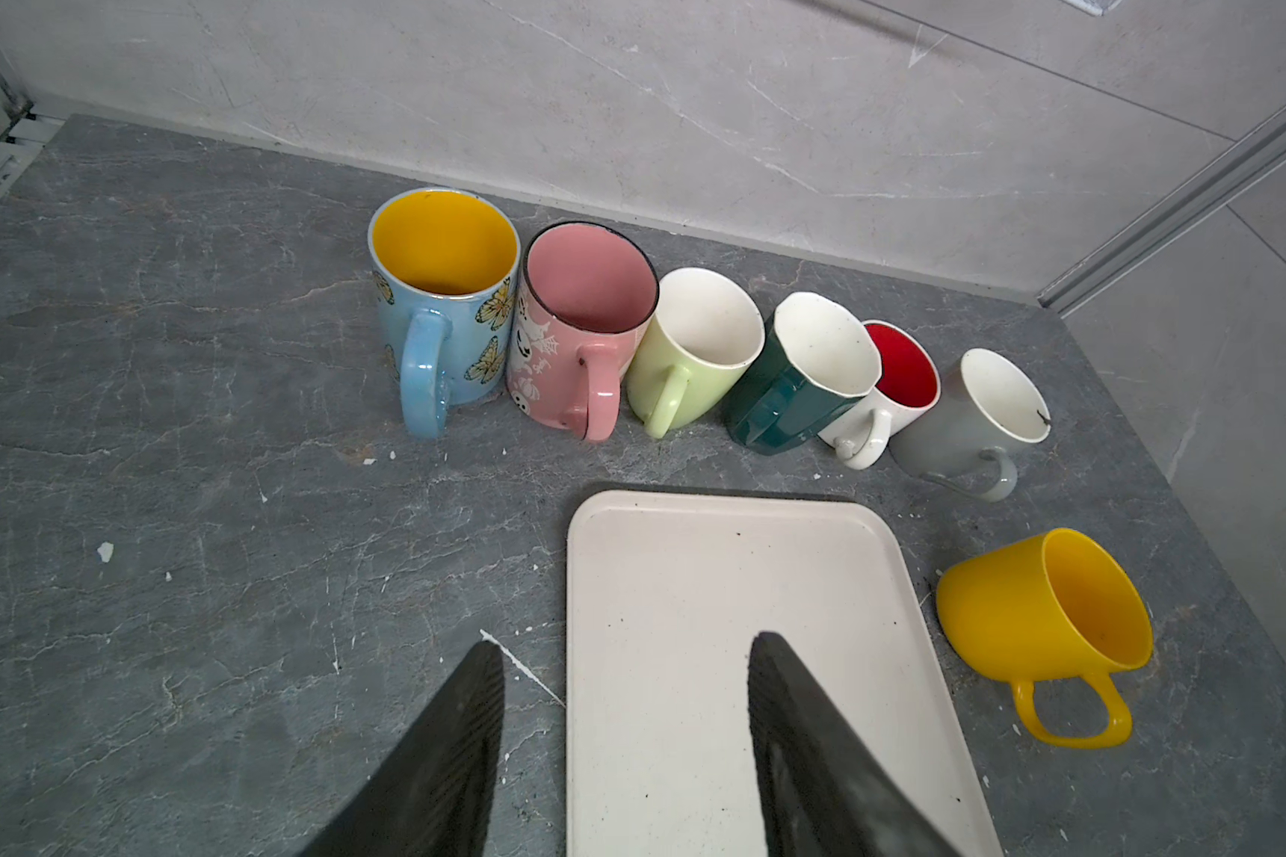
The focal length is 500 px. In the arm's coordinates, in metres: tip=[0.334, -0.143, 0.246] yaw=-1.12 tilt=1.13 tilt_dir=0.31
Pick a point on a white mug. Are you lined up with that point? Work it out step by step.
White mug: pixel (910, 360)
Where the gripper would land if lowered vertically: (502, 749)
Offset right in the picture ≈ 0.305 m
Offset up in the picture ≈ 0.259 m
Picture right, in the arm's axes = (cos(yaw), sin(yaw)) = (cos(-1.12), sin(-1.12)) = (0.436, -0.900)
Picture up, in the arm's axes = (-sin(yaw), cos(yaw)) = (0.900, 0.436)
Move = offset right · picture right + offset up · picture up = 0.305 · (0.436, -0.900) + 0.259 · (0.900, 0.436) = (0.366, -0.162) m
New position = tip + move = (0.334, -0.143) + (0.366, -0.162) = (0.700, -0.305) m
Length of the move = √(0.366² + (-0.162)²) = 0.400 m
Lined up (within 0.02 m)? 0.400 ≥ 0.02, so no
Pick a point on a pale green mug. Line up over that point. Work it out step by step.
Pale green mug: pixel (676, 397)
Where the gripper would land if lowered vertically: (502, 749)
Offset right in the picture ≈ 0.075 m
Offset up in the picture ≈ 0.166 m
Picture right, in the arm's axes = (cos(yaw), sin(yaw)) = (cos(-1.12), sin(-1.12)) = (0.436, -0.900)
Picture up, in the arm's axes = (-sin(yaw), cos(yaw)) = (0.900, 0.436)
Move = offset right · picture right + offset up · picture up = 0.075 · (0.436, -0.900) + 0.166 · (0.900, 0.436) = (0.182, 0.005) m
New position = tip + move = (0.334, -0.143) + (0.182, 0.005) = (0.516, -0.138) m
Length of the move = √(0.182² + 0.005²) = 0.182 m
Already lined up (within 0.02 m)? 0.182 ≥ 0.02, so no
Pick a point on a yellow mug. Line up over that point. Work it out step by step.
Yellow mug: pixel (1040, 606)
Where the gripper would land if lowered vertically: (502, 749)
Offset right in the picture ≈ 0.319 m
Offset up in the picture ≈ 0.068 m
Picture right, in the arm's axes = (cos(yaw), sin(yaw)) = (cos(-1.12), sin(-1.12)) = (0.436, -0.900)
Picture up, in the arm's axes = (-sin(yaw), cos(yaw)) = (0.900, 0.436)
Move = offset right · picture right + offset up · picture up = 0.319 · (0.436, -0.900) + 0.068 · (0.900, 0.436) = (0.200, -0.257) m
New position = tip + move = (0.334, -0.143) + (0.200, -0.257) = (0.534, -0.400) m
Length of the move = √(0.200² + (-0.257)²) = 0.326 m
Already lined up (within 0.02 m)? 0.326 ≥ 0.02, so no
